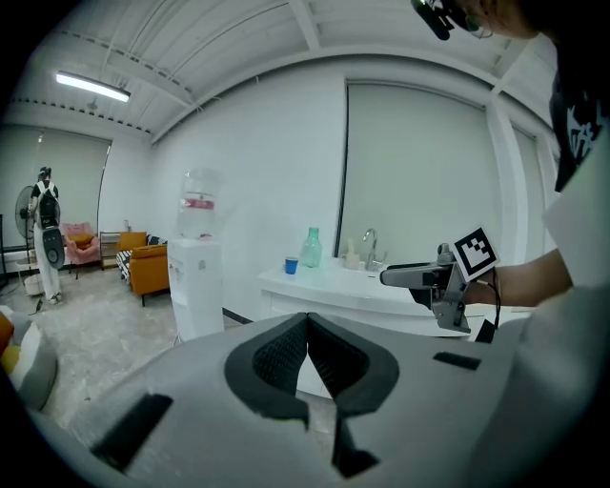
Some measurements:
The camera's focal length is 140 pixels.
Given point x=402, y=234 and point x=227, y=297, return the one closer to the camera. point x=402, y=234
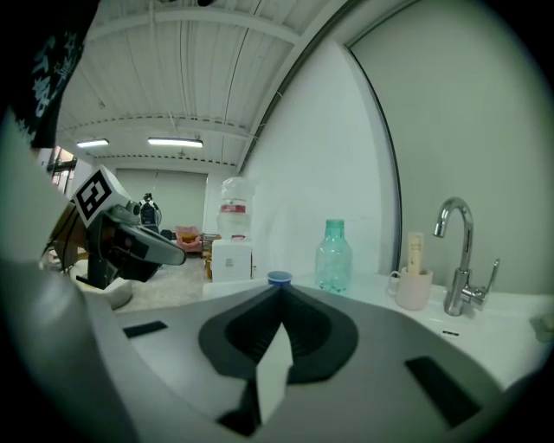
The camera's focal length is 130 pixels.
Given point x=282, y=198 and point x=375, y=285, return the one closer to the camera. point x=375, y=285
